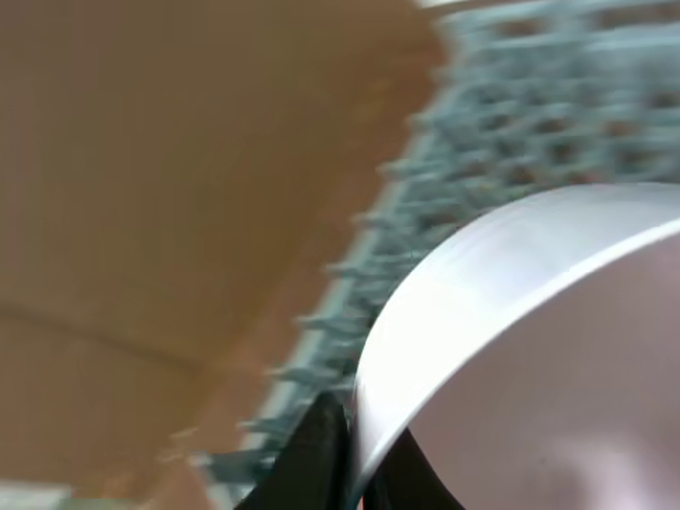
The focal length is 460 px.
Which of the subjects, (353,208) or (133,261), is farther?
(353,208)

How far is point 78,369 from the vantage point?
0.528 m

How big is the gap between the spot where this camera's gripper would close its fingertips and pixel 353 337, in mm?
377

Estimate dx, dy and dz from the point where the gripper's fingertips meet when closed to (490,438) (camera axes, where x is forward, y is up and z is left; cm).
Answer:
(2.0, -1.3, -3.8)

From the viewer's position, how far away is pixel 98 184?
0.487 m

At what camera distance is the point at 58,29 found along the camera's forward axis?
17.04 inches

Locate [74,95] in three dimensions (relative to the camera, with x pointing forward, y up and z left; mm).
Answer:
(454, 157, 262)

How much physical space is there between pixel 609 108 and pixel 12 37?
53.0 centimetres

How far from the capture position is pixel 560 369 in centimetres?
11.5

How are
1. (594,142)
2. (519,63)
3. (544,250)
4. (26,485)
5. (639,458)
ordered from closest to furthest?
1. (544,250)
2. (639,458)
3. (594,142)
4. (519,63)
5. (26,485)

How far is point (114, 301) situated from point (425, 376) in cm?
53.9

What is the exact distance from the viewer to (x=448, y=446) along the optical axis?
11.2 centimetres

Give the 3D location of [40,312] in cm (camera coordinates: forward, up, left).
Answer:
(49.0, -6.1, 31.9)

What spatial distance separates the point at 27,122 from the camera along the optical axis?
438 millimetres

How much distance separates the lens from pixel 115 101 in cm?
47.5

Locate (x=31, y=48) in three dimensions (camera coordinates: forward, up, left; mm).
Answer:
(425, 191, 286)

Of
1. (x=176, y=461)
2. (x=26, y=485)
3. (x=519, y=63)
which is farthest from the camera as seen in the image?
(x=176, y=461)

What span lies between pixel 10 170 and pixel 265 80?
0.287 metres

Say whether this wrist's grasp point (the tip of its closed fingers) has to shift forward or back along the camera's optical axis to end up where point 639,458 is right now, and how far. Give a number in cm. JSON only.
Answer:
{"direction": "forward", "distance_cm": 1.9}

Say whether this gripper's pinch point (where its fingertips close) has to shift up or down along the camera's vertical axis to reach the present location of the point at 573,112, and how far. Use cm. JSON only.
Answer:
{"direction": "up", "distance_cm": 16.0}

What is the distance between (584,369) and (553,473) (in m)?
0.029

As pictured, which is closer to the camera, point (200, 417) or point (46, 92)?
point (46, 92)

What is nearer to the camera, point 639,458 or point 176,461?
point 639,458

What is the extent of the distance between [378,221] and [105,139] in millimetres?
301

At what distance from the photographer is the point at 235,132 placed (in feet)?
1.827

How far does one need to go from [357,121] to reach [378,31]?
124 millimetres

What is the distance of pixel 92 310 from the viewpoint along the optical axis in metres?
0.520
